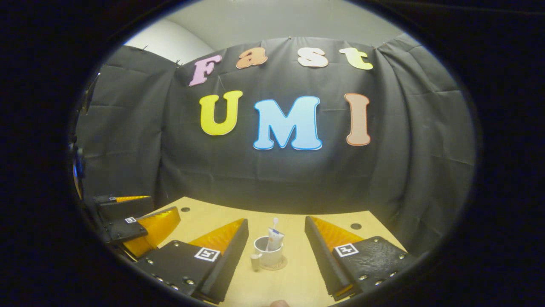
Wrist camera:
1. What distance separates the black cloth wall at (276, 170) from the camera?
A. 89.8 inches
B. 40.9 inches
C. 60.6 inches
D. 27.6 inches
D
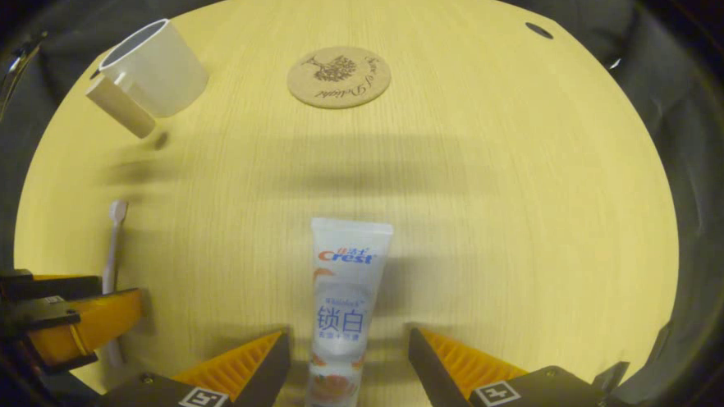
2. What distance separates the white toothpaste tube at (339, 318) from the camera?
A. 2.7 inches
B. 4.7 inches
B
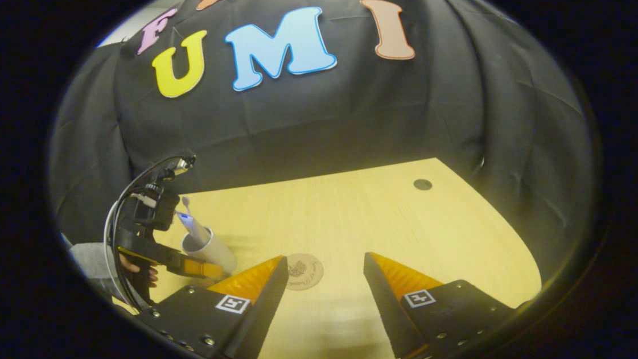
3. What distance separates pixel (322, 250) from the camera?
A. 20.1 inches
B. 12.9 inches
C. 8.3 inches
B
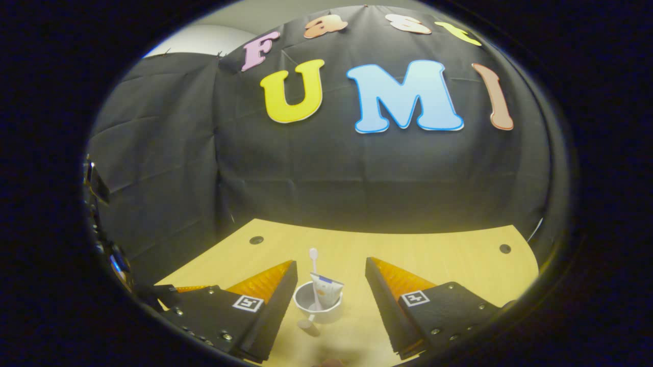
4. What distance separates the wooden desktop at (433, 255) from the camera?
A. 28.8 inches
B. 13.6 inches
B
